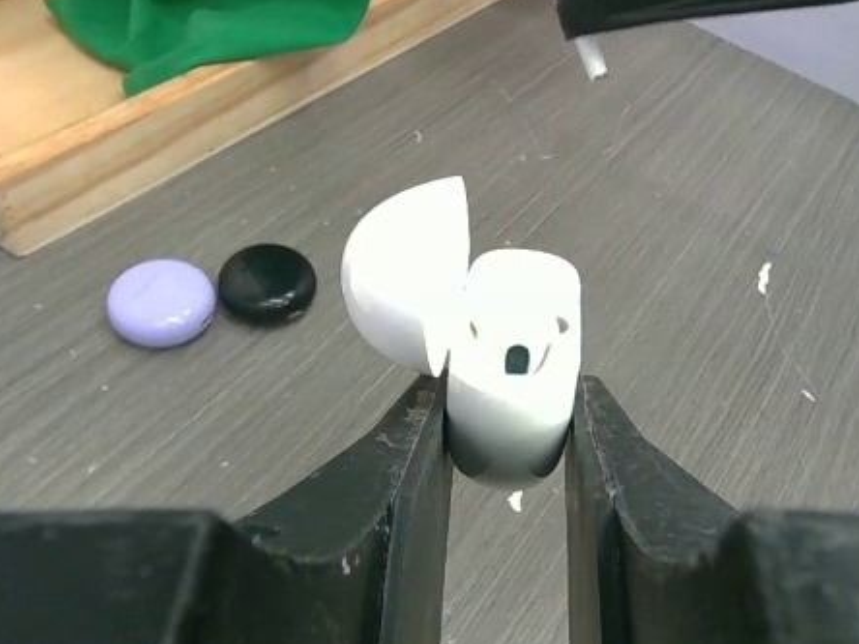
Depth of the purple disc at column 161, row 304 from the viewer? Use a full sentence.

The purple disc at column 161, row 304 has a depth from the camera of 36.0 cm.

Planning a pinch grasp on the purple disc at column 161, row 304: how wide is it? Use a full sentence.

The span of the purple disc at column 161, row 304 from edge to edge is 4.9 cm.

